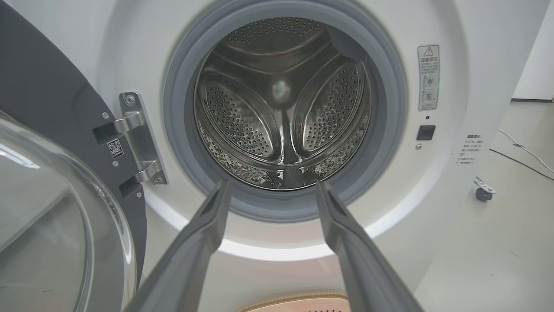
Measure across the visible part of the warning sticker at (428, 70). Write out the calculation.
True span: about 6.8 cm
Edges: (428, 45), (429, 109)
Span in the image = sqrt((429 - 428)^2 + (109 - 45)^2) = 64 px
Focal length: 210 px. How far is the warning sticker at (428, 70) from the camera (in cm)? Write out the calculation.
Depth = focal length * true span / span in the image = 210 * 6.8 / 64 = 22.3 cm
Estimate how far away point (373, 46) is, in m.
0.230
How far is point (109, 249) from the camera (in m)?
0.189
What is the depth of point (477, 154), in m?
0.257
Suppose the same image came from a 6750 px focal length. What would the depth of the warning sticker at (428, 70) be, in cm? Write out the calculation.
Depth = focal length * true span / span in the image = 6750 * 6.8 / 64 = 717.2 cm
